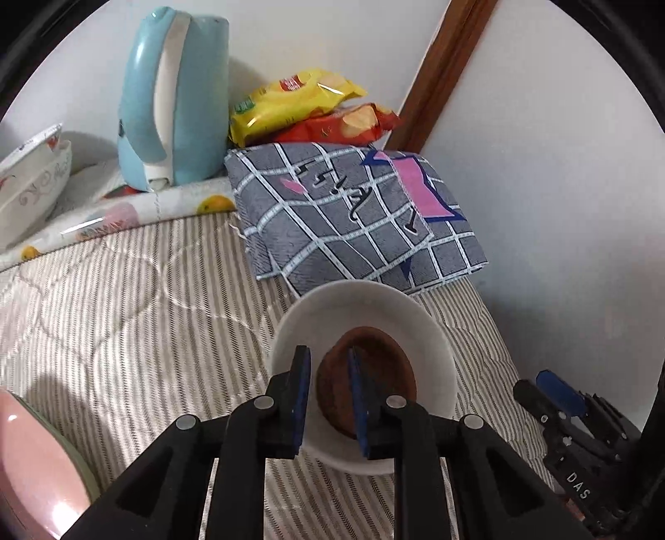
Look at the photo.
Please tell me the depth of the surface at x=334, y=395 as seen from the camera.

13.3 cm

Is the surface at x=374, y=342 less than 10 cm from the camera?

no

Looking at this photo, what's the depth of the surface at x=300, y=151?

22.7 cm

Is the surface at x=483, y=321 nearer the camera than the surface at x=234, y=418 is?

no

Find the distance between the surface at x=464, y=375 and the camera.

22.2 cm

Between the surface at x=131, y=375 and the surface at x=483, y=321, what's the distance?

36.6 cm

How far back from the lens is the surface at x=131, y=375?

14.1 cm

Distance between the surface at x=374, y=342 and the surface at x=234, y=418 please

10.9 cm

